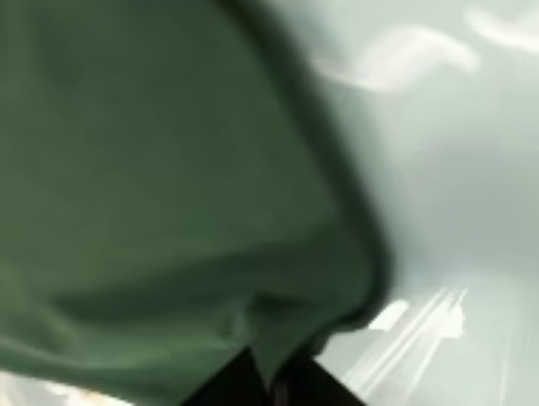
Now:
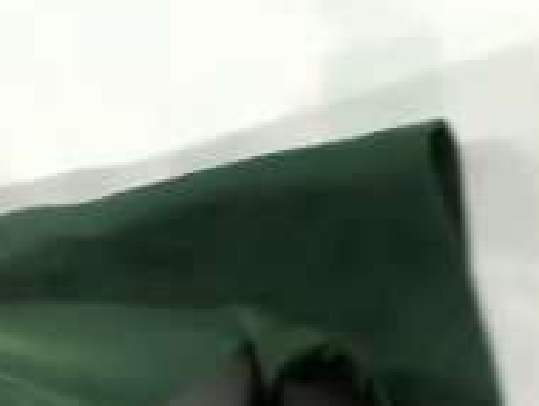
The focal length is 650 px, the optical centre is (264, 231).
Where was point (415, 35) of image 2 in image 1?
out of view
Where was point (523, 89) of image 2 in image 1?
out of view
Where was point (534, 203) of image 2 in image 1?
out of view
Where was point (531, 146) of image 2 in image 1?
out of view
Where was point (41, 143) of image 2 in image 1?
out of view
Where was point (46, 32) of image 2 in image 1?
out of view
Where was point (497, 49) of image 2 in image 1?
out of view
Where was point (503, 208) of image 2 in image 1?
out of view
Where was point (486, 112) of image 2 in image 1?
out of view
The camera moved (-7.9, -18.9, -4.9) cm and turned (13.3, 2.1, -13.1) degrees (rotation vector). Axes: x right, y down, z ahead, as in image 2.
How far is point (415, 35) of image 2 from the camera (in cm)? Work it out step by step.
Same point in image 1: out of view, so can't triangulate
Depth by eye ≈ 18.4 cm
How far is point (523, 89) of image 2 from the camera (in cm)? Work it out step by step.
Same point in image 1: out of view, so can't triangulate
Depth by eye ≈ 16.8 cm
